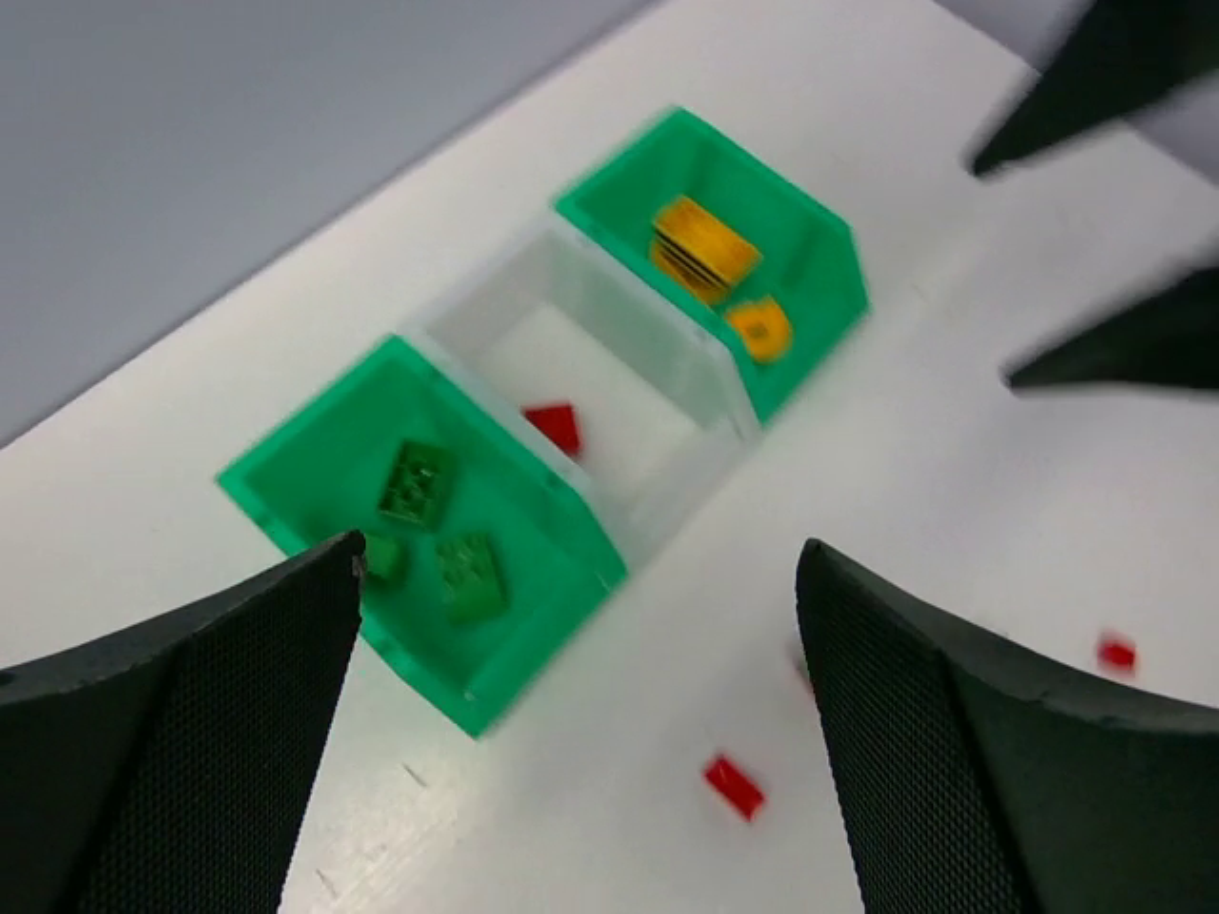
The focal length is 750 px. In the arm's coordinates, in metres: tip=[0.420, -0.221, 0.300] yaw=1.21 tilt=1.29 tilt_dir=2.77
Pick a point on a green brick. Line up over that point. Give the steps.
Green brick: pixel (477, 598)
Spot straight below the gripper: (569, 700)
Error right in the image ≈ -0.054 m
Error up in the image ≈ 0.051 m
Image right, in the arm's axes = (cos(yaw), sin(yaw)) = (cos(1.21), sin(1.21)) = (0.353, 0.936)
Image up, in the arm's axes = (-sin(yaw), cos(yaw)) = (-0.936, 0.353)
Move = error right * image right + error up * image up = -0.054 * (0.353, 0.936) + 0.051 * (-0.936, 0.353) = (-0.067, -0.033) m
Target = tip + move = (0.420, -0.221) + (-0.067, -0.033) = (0.353, -0.254) m
Length of the move = sqrt((-0.067)^2 + (-0.033)^2) = 0.075 m
Already lined up (within 0.02 m)? 0.075 >= 0.02, so no
